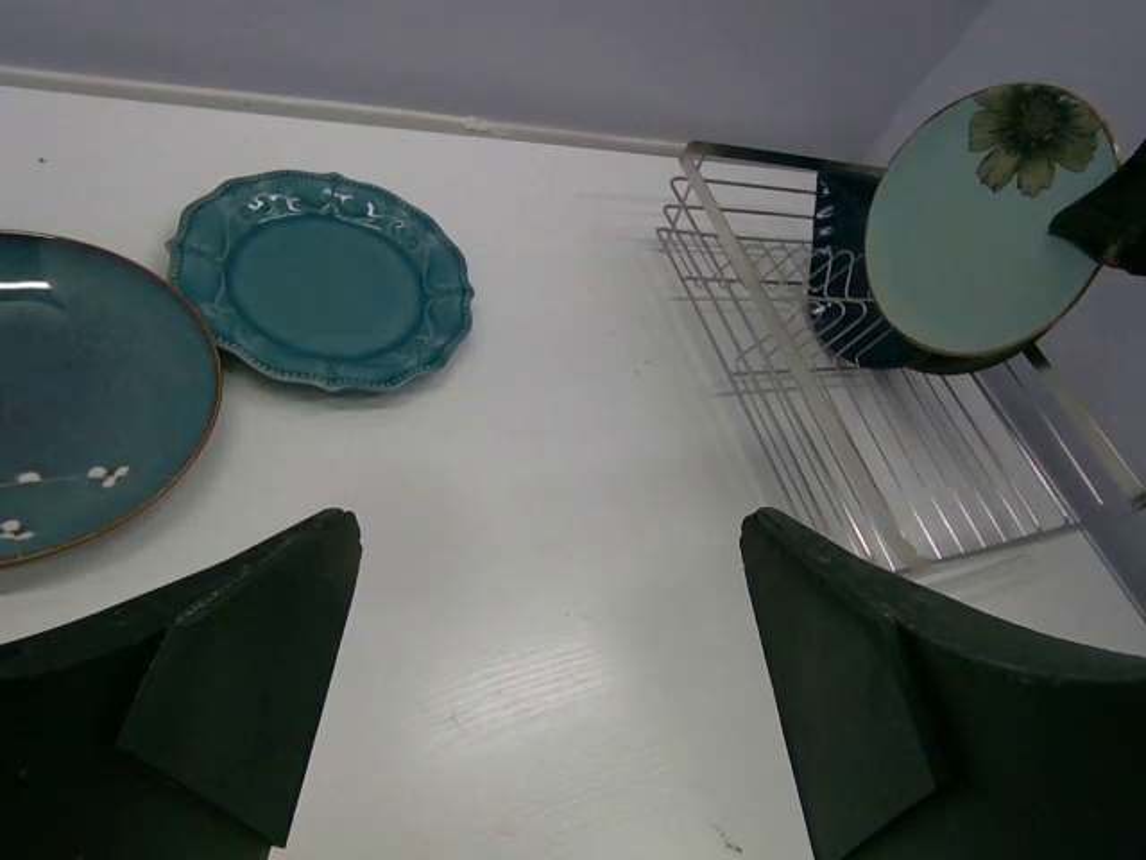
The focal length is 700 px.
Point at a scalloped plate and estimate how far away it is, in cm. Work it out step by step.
Position in the image: (319, 278)
Endpoints: (168, 267), (472, 294)
Size in the image = sqrt((472 - 168)^2 + (294 - 267)^2) = 305 px
True size: about 20.1 cm
Distance = focal length * true size / size in the image = 700 * 20.1 / 305 = 46.1 cm
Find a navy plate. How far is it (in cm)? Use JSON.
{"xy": [110, 359], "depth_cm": 40.6}
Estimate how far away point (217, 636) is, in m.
0.093
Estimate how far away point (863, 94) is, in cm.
85.5
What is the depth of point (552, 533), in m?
0.471
